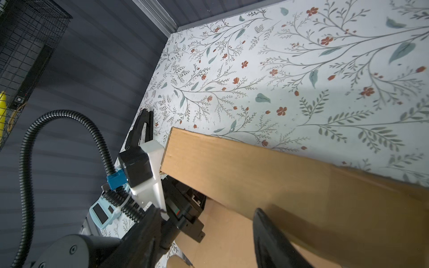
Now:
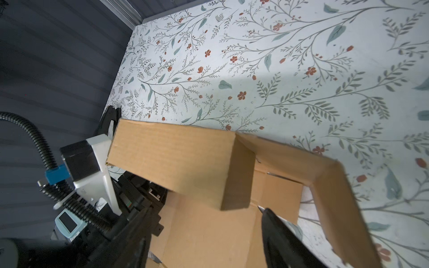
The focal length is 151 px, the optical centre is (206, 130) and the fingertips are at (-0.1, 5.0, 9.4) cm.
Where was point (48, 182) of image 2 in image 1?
[109, 187]
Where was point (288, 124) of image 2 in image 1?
[337, 148]
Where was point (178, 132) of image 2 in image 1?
[230, 148]
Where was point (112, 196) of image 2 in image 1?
[162, 203]
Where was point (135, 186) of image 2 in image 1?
[181, 192]
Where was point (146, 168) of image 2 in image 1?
[199, 181]
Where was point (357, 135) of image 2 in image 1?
[427, 171]
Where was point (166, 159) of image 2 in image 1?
[217, 174]
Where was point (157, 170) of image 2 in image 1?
[209, 184]
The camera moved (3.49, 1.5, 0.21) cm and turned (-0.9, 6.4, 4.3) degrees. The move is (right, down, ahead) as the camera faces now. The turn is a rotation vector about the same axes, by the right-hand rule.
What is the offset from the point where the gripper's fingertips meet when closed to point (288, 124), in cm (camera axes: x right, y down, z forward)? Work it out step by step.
In image 1: (337, 148)
Lens distortion: small
With the camera's turn undone = (337, 148) rotated by (0.9, -6.4, -4.3) degrees = (311, 136)
Parallax in x = 311 - 288 = 23 px
Pixels from centre = 311 - 206 = 105 px
Depth = (focal length * move right - pixels from centre * move ahead) / parallax = (151 * 3.49 - 105 * 0.21) / 23 = (526.99 - 22.05) / 23 = 504.94 / 23 = 22.0 cm
Right of the camera = (x - centre x) * depth / focal length = (288 - 206) * 22.0 / 151 = 11.9 cm
Down from the camera = (y - centre y) * depth / focal length = (124 - 130) * 22.0 / 151 = -0.9 cm
Offset = (right, down, depth) - fingertips = (11.9, -0.9, 22.0) - (-0.1, 5.0, 9.4) = (12.0, -5.9, 12.6) cm
Would the fingertips close on that exact spot? no
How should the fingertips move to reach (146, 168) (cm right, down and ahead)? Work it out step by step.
In image 1: (199, 181)
Lens distortion: small
With the camera's turn undone = (199, 181) rotated by (0.9, -6.4, -4.3) degrees = (186, 180)
Parallax in x = 186 - 146 = 40 px
Pixels from centre = 186 - 206 = -20 px
Depth = (focal length * move right - pixels from centre * move ahead) / parallax = (151 * 3.49 - (-20) * 0.21) / 40 = (526.99 - (-4.2)) / 40 = 531.19 / 40 = 13.3 cm
Right of the camera = (x - centre x) * depth / focal length = (146 - 206) * 13.3 / 151 = -5.3 cm
Down from the camera = (y - centre y) * depth / focal length = (168 - 130) * 13.3 / 151 = 3.3 cm
Offset = (right, down, depth) - fingertips = (-5.3, 3.3, 13.3) - (-0.1, 5.0, 9.4) = (-5.2, -1.7, 3.9) cm
Would the fingertips close on that exact spot? no
